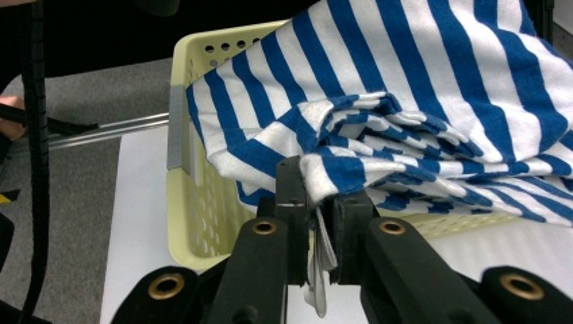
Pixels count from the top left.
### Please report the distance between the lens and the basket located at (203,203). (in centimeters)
20.9 cm

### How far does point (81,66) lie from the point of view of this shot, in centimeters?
125.2 cm

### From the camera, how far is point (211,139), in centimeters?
13.9 cm

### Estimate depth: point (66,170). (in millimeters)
1109 mm

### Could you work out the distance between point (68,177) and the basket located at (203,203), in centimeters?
116.5 cm

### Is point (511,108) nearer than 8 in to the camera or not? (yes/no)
yes

